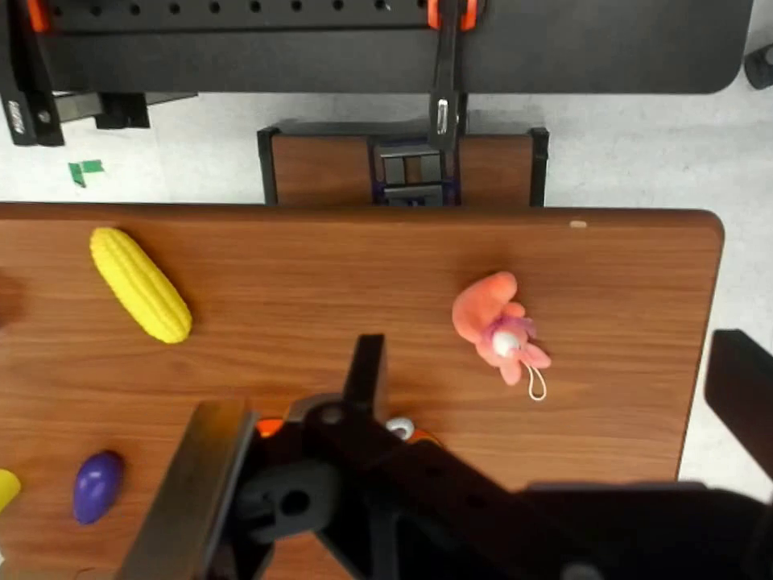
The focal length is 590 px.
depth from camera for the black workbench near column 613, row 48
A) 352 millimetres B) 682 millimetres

A

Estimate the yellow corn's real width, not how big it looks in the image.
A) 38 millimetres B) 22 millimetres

A

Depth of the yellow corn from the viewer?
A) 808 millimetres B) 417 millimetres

B

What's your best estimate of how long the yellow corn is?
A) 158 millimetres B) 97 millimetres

B

